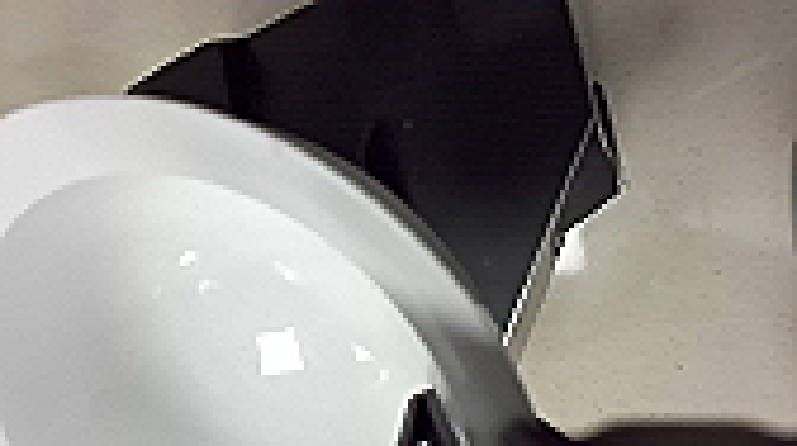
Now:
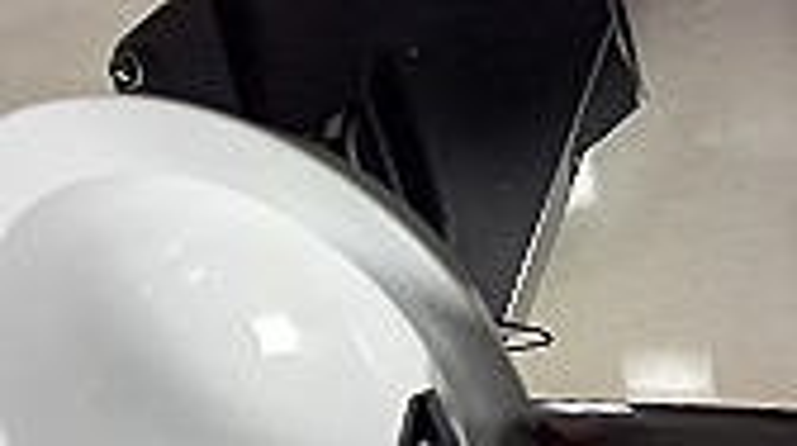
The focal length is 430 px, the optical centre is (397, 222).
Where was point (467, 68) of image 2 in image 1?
[458, 145]
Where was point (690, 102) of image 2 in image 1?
[671, 188]
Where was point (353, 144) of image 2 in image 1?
hidden
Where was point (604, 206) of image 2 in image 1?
[589, 280]
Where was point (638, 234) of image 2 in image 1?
[620, 312]
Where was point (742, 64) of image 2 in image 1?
[719, 157]
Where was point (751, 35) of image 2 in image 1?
[727, 132]
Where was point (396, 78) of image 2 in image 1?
[391, 148]
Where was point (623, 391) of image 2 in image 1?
out of view
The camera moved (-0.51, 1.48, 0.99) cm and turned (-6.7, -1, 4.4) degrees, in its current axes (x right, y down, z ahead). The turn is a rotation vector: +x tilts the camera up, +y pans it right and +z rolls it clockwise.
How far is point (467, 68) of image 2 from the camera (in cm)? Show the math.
In image 1: (458, 145)
Lens distortion: small
Without the rotation = (458, 145) rotated by (6.7, 1, -4.4) degrees = (459, 87)
Disparity in y = 87 - 68 = 19 px
Pixels from centre = 87 - 222 = -135 px
Depth = (focal length * move down - pixels from centre * move ahead) / disparity = (430 * 1.48 - (-135) * 0.99) / 19 = (636.4 - (-133.65)) / 19 = 770.05 / 19 = 40.5 cm
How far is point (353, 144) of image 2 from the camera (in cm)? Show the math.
In image 1: hidden, so can't triangulate
Depth ~ 40.2 cm
